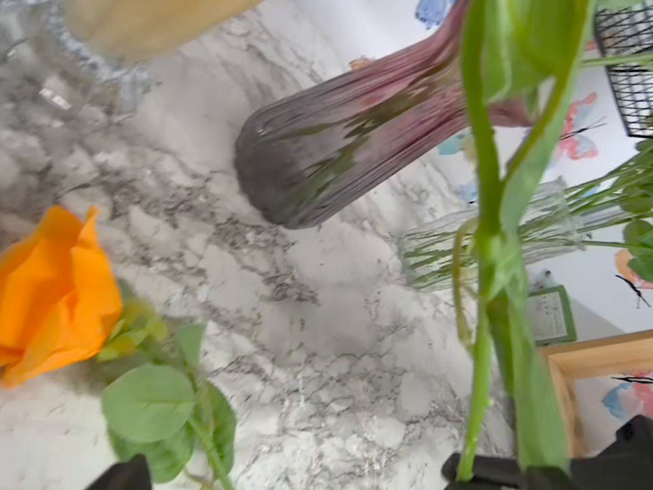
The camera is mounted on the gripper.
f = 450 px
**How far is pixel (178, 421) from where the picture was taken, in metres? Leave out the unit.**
0.232

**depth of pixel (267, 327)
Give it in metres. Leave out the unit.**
0.347

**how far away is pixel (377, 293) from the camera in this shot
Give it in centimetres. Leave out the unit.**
48.7

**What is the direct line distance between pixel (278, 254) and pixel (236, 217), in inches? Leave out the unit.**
2.0

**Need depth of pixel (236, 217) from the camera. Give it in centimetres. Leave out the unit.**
35.0

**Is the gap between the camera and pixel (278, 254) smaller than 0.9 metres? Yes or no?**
Yes

